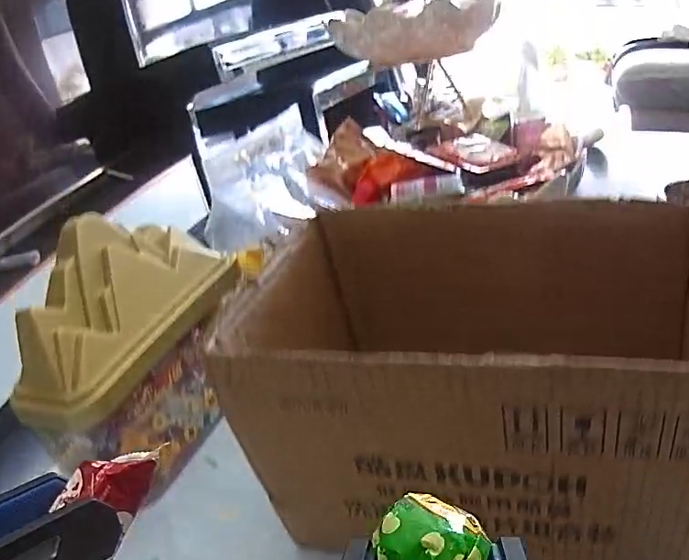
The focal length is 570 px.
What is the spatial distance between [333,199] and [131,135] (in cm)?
150.0

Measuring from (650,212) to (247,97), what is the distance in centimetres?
204.7

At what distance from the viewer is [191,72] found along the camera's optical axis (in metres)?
1.61

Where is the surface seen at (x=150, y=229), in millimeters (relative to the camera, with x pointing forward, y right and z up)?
(450, -160, 47)

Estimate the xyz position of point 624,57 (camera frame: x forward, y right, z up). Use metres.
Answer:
(1.748, 0.945, 0.853)

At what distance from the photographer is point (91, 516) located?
124 mm

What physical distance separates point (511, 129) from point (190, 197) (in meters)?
1.34

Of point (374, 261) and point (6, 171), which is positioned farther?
point (6, 171)

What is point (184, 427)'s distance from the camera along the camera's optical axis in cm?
41.1

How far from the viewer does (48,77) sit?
1.91 meters

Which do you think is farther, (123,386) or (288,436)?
(123,386)

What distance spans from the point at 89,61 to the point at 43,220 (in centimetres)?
57.6

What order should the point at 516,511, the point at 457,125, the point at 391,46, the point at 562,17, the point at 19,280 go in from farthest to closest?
the point at 562,17 → the point at 19,280 → the point at 457,125 → the point at 391,46 → the point at 516,511

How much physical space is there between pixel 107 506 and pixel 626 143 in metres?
0.92

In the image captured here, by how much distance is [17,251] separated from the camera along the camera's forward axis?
1397mm

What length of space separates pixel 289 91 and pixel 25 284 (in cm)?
123.7

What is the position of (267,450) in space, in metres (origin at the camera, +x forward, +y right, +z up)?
(0.261, -0.038, -0.080)

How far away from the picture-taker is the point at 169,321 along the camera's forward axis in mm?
401

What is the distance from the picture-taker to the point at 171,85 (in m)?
1.65

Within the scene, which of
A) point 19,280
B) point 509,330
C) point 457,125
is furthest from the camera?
point 19,280

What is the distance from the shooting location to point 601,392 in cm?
17.1

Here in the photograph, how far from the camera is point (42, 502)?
12.8 cm

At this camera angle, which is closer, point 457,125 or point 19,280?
point 457,125
